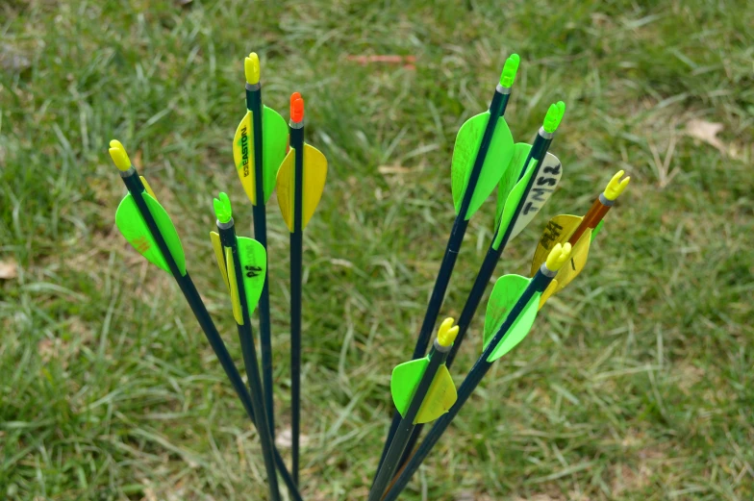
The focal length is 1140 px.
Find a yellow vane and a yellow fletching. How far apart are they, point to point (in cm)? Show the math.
Yellow vane: at (309, 185), depth ≈ 88.9 cm
Yellow fletching: at (245, 156), depth ≈ 85.6 cm
Difference across the image ≈ 5.0 cm
Depth difference = 88.9 - 85.6 = 3.3 cm
Total distance = √(difference across the image² + depth difference²) = √(5.0² + 3.3²) = 6.0 cm
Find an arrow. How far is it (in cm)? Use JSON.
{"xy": [467, 195], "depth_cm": 87.0}
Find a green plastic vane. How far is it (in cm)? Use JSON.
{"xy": [469, 157], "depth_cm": 85.6}
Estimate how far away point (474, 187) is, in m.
0.863
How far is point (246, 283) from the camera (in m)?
0.827
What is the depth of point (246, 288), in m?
0.830
